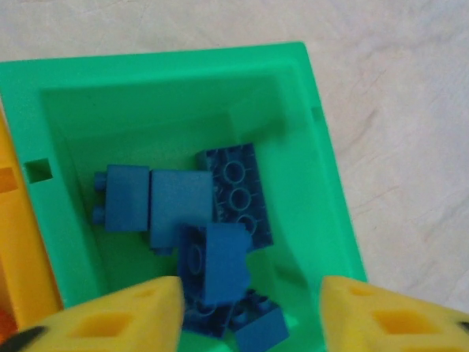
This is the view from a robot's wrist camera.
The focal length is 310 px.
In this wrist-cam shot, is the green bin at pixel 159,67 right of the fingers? no
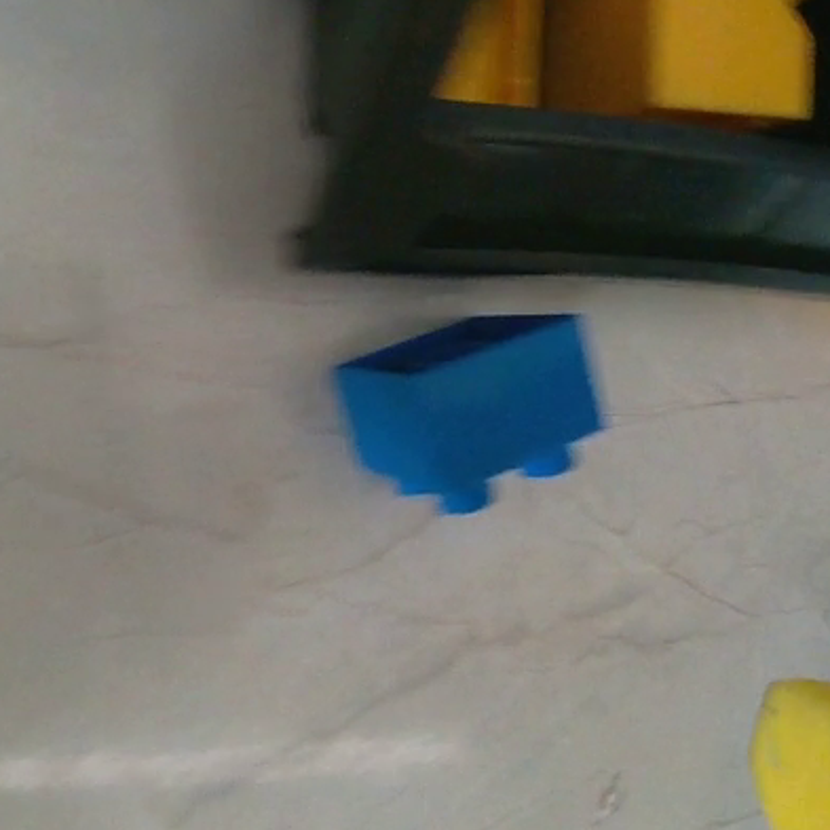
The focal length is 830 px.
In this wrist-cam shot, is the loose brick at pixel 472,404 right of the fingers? yes
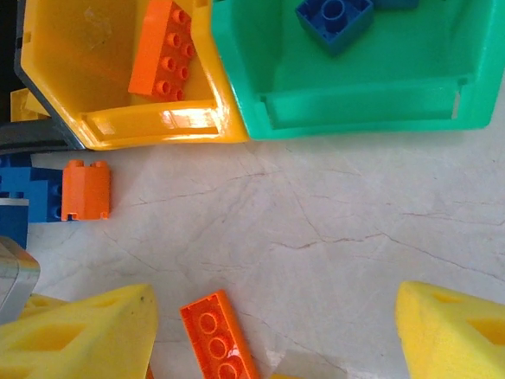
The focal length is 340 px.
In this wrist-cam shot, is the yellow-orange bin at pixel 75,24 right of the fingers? no
